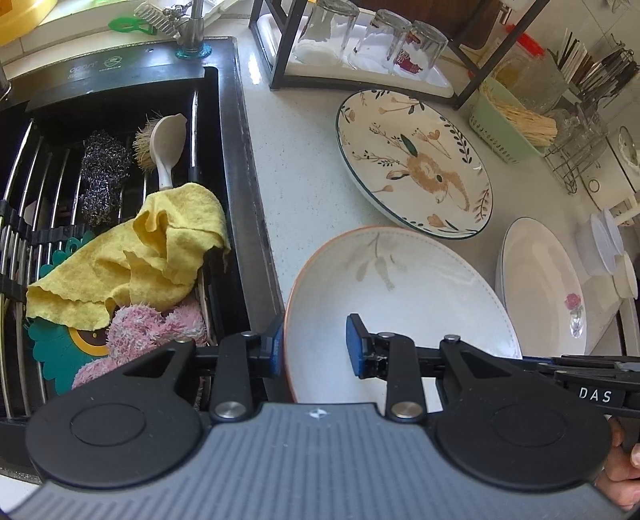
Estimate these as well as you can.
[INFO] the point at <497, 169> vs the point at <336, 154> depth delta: 3.6 inches
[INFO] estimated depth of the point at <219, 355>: 3.4 inches
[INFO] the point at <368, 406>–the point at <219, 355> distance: 1.9 inches
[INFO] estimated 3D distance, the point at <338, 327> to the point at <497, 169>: 13.4 inches
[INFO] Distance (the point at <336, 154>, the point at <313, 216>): 2.9 inches
